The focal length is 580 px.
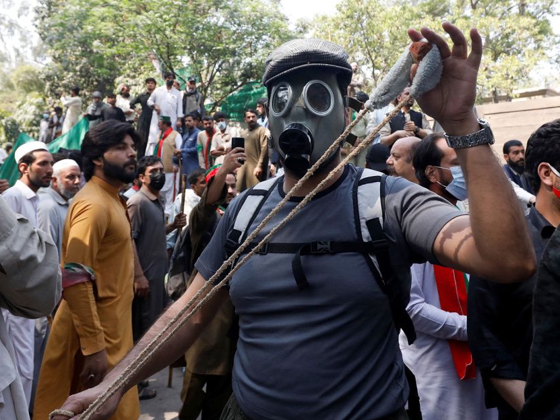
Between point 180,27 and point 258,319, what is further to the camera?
point 180,27

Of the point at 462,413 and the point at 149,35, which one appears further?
the point at 149,35

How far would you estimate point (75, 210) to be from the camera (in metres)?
4.02

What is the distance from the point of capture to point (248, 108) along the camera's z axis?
2247cm

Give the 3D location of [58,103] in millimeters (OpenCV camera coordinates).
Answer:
(-9260, -4463, 24442)

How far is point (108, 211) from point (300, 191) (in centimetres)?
237

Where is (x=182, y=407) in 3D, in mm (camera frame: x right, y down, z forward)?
(-784, 1586, 4654)

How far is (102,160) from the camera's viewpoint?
4.34 meters

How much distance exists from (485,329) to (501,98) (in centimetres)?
2585

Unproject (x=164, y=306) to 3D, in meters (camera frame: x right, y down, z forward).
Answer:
(-1.23, 1.03, 6.21)

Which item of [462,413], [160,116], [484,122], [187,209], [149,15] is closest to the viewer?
[484,122]

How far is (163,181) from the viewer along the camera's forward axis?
5.82 m

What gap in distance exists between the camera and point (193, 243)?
187 inches

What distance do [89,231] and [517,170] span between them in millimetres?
5949

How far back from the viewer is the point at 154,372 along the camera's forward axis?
217 cm

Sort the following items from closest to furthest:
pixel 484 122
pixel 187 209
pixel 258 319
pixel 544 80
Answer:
pixel 484 122 < pixel 258 319 < pixel 187 209 < pixel 544 80

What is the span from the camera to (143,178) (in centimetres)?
599

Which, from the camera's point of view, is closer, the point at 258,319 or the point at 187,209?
the point at 258,319

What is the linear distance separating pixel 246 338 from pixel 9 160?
8051mm

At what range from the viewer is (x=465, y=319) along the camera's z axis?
307 centimetres

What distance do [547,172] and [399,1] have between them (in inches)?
1726

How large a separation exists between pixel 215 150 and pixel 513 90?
1938 cm

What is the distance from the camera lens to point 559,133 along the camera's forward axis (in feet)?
8.95
